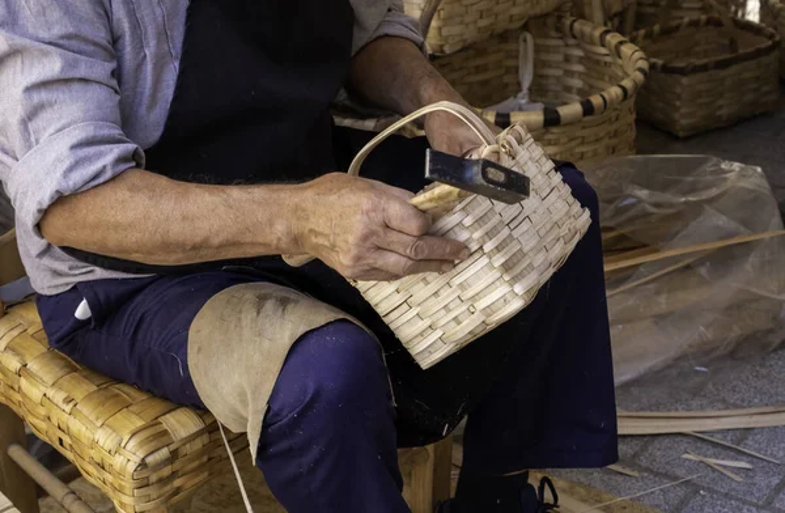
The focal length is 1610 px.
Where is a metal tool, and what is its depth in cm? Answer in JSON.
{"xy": [459, 186], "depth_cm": 146.6}
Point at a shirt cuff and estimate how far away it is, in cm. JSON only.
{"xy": [68, 168], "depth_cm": 158.5}
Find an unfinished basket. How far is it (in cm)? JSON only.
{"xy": [491, 246], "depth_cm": 157.5}
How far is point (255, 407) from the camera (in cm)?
159.2
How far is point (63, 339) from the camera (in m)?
1.801
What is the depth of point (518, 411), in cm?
190.1
